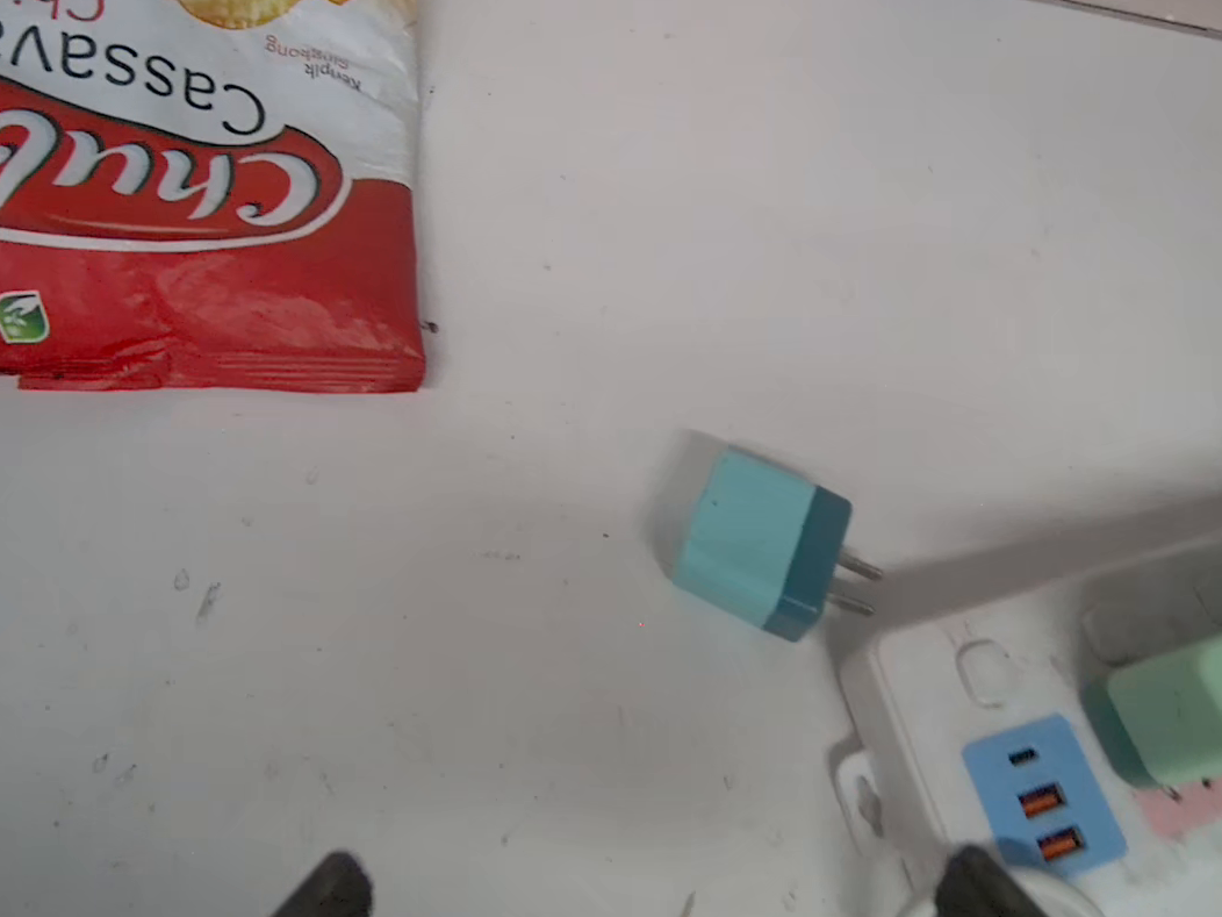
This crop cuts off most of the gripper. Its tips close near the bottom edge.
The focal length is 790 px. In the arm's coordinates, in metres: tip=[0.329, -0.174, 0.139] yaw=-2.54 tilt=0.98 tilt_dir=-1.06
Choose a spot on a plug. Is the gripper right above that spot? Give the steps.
Plug: pixel (766, 536)
Going straight down, the gripper lands at: (573, 904)
Offset right in the picture ≈ 0.052 m
Offset up in the picture ≈ 0.088 m
Picture right, in the arm's axes = (cos(yaw), sin(yaw)) = (cos(-2.54), sin(-2.54)) = (-0.824, -0.566)
Picture up, in the arm's axes = (-sin(yaw), cos(yaw)) = (0.566, -0.824)
Move = offset right · picture right + offset up · picture up = 0.052 · (-0.824, -0.566) + 0.088 · (0.566, -0.824) = (0.007, -0.102) m
Goal = tip + move = (0.329, -0.174) + (0.007, -0.102) = (0.336, -0.276) m
Length of the move = √(0.007² + (-0.102)²) = 0.102 m
Lined up (within 0.02 m)? 0.102 ≥ 0.02, so no
